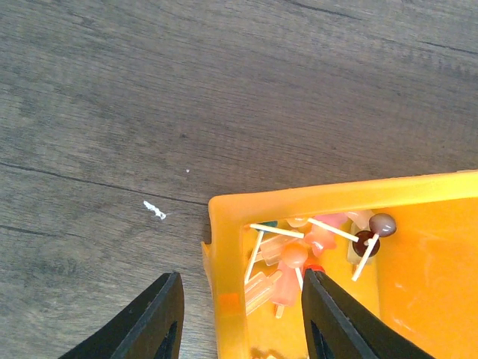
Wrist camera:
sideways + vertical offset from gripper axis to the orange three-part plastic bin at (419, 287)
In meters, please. 0.097 m to the right / 0.048 m down.
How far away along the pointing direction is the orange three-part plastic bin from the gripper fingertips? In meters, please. 0.048 m.
